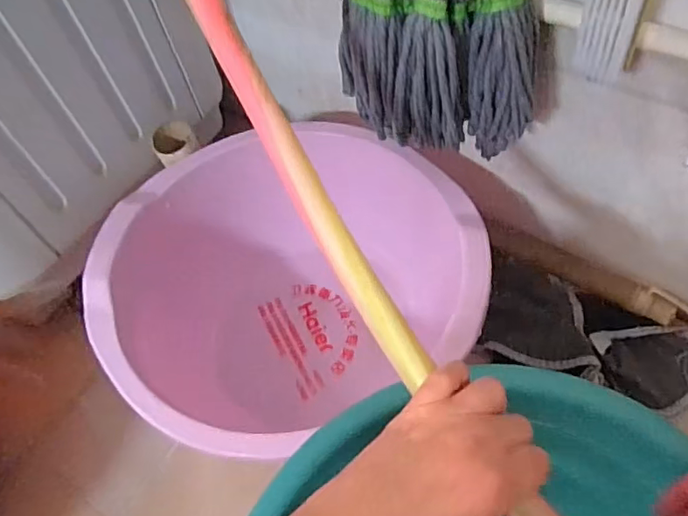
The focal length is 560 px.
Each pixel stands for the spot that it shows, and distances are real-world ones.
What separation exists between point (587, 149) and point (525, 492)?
409 mm

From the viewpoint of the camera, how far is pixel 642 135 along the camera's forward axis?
0.514m

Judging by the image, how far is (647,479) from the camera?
45.1cm

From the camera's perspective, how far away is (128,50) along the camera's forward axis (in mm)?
633

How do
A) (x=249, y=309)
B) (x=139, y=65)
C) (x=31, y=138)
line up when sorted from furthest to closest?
(x=249, y=309) → (x=139, y=65) → (x=31, y=138)

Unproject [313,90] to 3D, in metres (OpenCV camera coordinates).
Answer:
(-0.040, -0.223, 0.754)

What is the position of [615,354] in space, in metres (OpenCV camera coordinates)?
(0.315, 0.112, 0.632)

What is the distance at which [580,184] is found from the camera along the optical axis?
605mm

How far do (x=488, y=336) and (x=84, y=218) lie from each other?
1.623 ft

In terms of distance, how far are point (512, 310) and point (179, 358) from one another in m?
0.402

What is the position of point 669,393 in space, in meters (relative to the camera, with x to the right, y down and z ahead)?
(0.370, 0.154, 0.618)

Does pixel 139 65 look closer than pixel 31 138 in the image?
No

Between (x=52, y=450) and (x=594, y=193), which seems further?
(x=52, y=450)

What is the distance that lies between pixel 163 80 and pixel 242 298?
279mm

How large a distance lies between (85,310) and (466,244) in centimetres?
38.3

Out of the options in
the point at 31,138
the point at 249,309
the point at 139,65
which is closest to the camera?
the point at 31,138

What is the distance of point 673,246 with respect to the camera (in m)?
0.605

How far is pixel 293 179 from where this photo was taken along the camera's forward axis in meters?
0.339

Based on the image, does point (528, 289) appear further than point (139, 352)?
Yes

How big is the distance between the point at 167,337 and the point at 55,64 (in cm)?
29.8

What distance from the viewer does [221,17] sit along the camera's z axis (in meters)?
0.350

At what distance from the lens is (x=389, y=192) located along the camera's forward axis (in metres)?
0.643

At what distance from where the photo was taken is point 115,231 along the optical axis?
0.606 m
